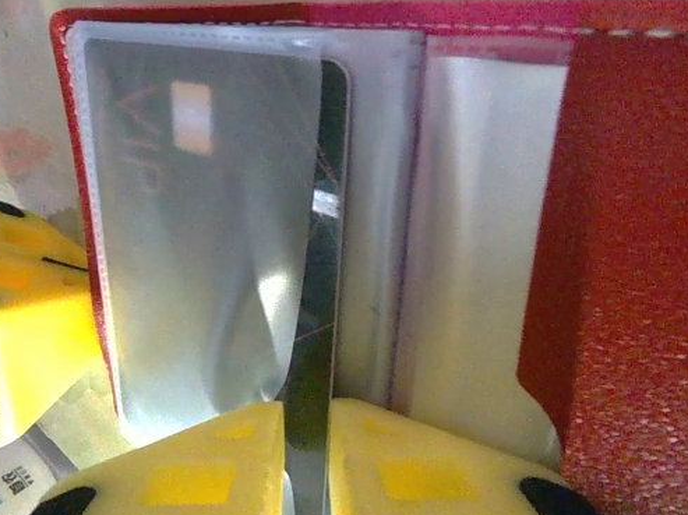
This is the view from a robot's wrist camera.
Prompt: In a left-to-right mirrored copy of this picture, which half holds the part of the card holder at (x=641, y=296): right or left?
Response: left

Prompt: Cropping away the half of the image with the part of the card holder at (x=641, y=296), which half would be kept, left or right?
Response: left

